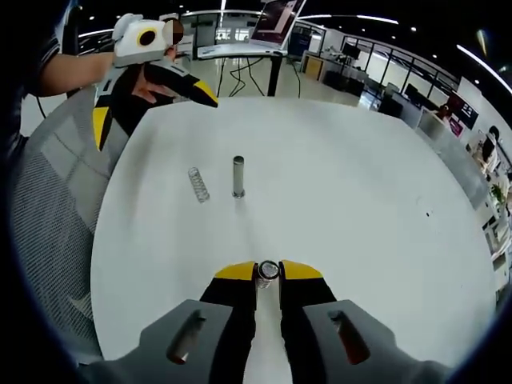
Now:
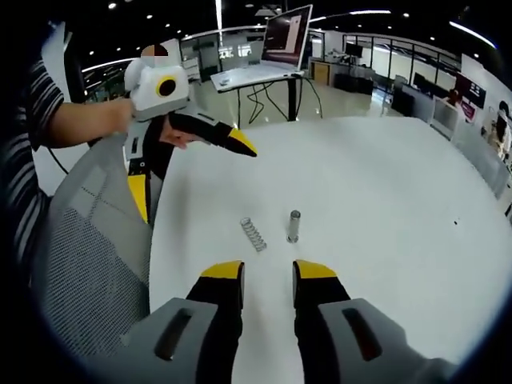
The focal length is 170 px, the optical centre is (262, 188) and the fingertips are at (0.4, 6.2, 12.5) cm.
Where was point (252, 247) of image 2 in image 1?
[196, 197]
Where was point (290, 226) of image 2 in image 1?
[234, 175]
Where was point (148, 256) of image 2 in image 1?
[100, 203]
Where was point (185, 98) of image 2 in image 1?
[161, 50]
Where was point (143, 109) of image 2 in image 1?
[122, 55]
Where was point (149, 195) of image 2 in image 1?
[108, 125]
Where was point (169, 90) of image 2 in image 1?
[148, 40]
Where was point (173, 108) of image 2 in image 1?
[149, 58]
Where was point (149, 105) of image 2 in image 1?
[128, 52]
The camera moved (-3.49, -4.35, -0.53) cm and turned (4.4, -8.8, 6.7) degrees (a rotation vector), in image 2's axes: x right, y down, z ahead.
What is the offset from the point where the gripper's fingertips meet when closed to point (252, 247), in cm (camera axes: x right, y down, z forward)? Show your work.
In image 1: (196, 197)
Lens distortion: small
Corrected for the turn = (196, 197) rotated by (-4.4, 8.8, -6.7) degrees = (226, 215)
Parallax in y = 215 - 247 = -32 px
Pixels from centre = 215 - 188 = 27 px
Depth = (focal length * move down - pixels from centre * move ahead) / parallax = (170 * (-4.35) - 27 * (-0.53)) / (-32) = (-739.5 - (-14.31)) / (-32) = -725.19 / (-32) = 22.7 cm
Right of the camera ~ -1.3 cm
Down from the camera ~ 8.2 cm
From the fingertips = (right, down, depth) - fingertips = (-1.3, 8.2, 22.7) - (0.4, 6.2, 12.5) = (-1.7, 2.0, 10.2) cm
Between the fingers? no
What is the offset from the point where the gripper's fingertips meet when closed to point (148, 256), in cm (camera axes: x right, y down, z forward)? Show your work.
In image 1: (100, 203)
Lens distortion: too large to triangulate
Depth ~ 22.8 cm
Right of the camera ~ -19.8 cm
Down from the camera ~ 11.7 cm
From the fingertips = (right, down, depth) - fingertips = (-19.8, 11.7, 22.8) - (0.4, 6.2, 12.5) = (-20.2, 5.5, 10.3) cm
Between the fingers? no
